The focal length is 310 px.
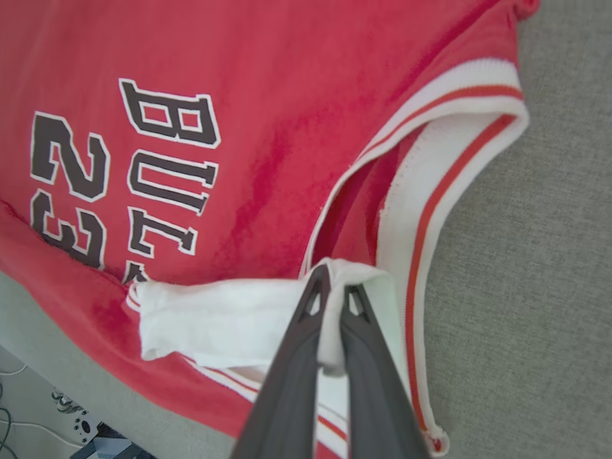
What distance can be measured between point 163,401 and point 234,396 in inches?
1.76

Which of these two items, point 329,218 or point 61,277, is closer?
point 329,218

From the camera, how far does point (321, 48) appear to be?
0.14 metres

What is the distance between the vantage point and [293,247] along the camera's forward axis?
15.1 centimetres

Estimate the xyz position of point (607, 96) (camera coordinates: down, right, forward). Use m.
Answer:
(-0.050, 0.112, 0.103)

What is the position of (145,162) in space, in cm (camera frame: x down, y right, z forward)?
(-3.7, -8.9, 18.4)

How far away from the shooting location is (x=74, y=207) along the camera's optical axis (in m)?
0.21

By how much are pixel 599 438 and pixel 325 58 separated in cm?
19.7

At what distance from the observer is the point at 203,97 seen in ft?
0.54

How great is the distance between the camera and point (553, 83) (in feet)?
0.36

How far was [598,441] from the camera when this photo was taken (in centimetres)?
11.3

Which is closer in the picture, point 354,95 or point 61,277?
point 354,95

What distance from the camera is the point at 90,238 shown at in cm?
20.9

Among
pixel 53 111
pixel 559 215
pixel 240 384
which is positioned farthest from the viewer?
pixel 53 111

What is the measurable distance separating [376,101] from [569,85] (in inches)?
2.89

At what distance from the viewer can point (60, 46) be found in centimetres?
20.4

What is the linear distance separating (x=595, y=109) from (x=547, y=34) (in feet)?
0.11

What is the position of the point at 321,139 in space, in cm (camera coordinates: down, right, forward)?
(-4.0, 0.7, 14.2)

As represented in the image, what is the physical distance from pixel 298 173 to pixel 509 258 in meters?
0.10

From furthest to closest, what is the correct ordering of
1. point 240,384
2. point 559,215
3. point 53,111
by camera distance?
point 53,111 > point 240,384 > point 559,215

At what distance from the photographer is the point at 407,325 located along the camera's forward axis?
125 mm

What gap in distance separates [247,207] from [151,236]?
0.220 ft
